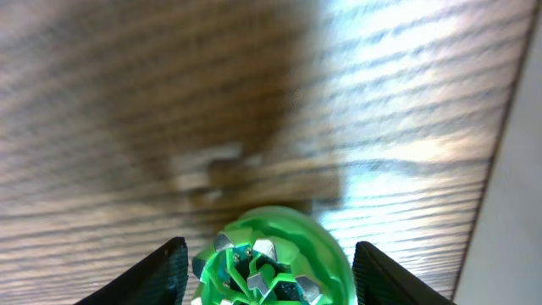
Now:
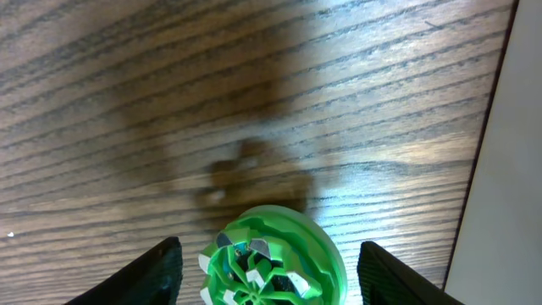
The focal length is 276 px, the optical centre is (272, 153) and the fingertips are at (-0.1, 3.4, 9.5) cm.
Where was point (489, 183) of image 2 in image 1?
[509, 186]
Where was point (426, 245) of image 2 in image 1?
[436, 249]
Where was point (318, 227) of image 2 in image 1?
[323, 230]
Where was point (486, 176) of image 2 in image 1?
[506, 176]
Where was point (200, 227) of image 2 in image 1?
[193, 231]
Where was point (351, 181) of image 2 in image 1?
[356, 182]
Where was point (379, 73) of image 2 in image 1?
[389, 64]
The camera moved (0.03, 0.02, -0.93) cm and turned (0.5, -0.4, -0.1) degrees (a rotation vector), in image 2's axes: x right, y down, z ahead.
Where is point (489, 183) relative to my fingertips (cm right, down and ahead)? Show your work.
Same point in image 1: (509, 186)
Lens distortion: small
Corrected for the turn = (509, 186) rotated by (-0.5, 0.4, 0.1) degrees = (513, 189)
Disparity in x = 513 - 489 = 24 px
Pixels from centre = 513 - 272 = 241 px
Depth = (focal length * move right - pixels from centre * move ahead) / disparity = (276 * 0.03 - 241 * (-0.93)) / 24 = (8.28 - (-224.13)) / 24 = 232.41 / 24 = 9.7 cm
Right of the camera = (x - centre x) * depth / focal length = (489 - 272) * 9.7 / 276 = 7.6 cm
Down from the camera = (y - centre y) * depth / focal length = (183 - 153) * 9.7 / 276 = 1.1 cm
Offset = (right, down, depth) - fingertips = (7.6, 1.1, 9.7) - (-0.1, 3.4, 9.5) = (7.7, -2.3, 0.2) cm
Between the fingers? no
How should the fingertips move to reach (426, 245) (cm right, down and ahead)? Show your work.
Same point in image 1: (436, 249)
Lens distortion: small
Corrected for the turn = (436, 249) rotated by (-0.5, 0.4, 0.1) degrees = (439, 252)
Disparity in x = 439 - 426 = 13 px
Pixels from centre = 439 - 272 = 167 px
Depth = (focal length * move right - pixels from centre * move ahead) / disparity = (276 * 0.03 - 167 * (-0.93)) / 13 = (8.28 - (-155.31)) / 13 = 163.59 / 13 = 12.6 cm
Right of the camera = (x - centre x) * depth / focal length = (426 - 272) * 12.6 / 276 = 7.0 cm
Down from the camera = (y - centre y) * depth / focal length = (245 - 153) * 12.6 / 276 = 4.2 cm
Offset = (right, down, depth) - fingertips = (7.0, 4.2, 12.6) - (-0.1, 3.4, 9.5) = (7.1, 0.8, 3.1) cm
Between the fingers? no
